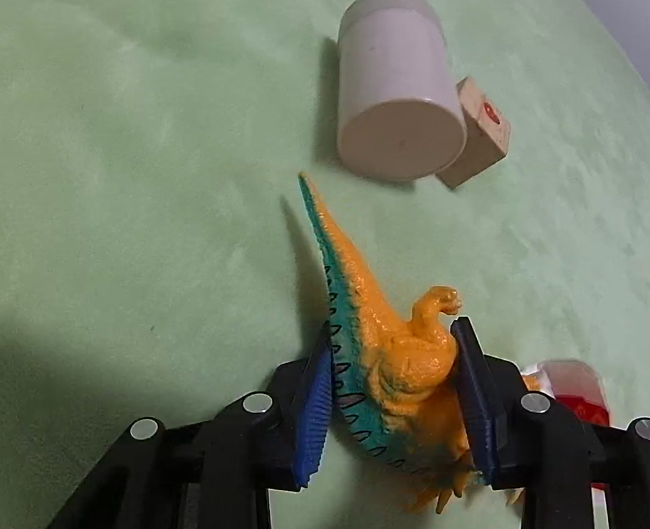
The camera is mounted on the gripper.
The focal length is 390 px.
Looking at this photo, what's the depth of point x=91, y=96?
0.109 m
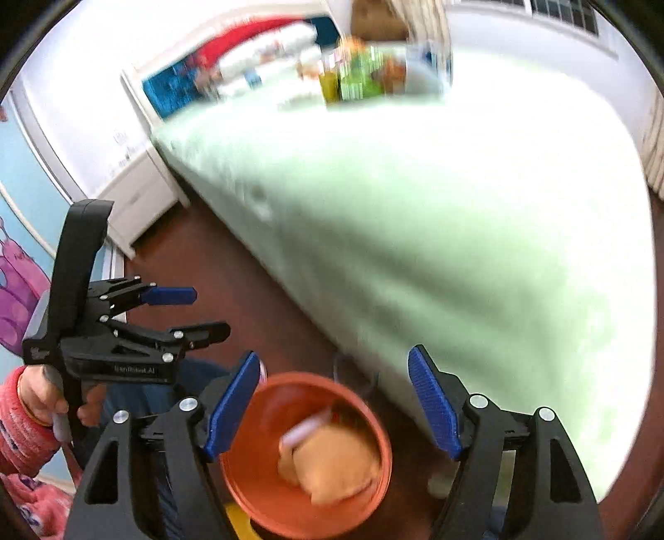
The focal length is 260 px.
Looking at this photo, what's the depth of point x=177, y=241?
1.185 m
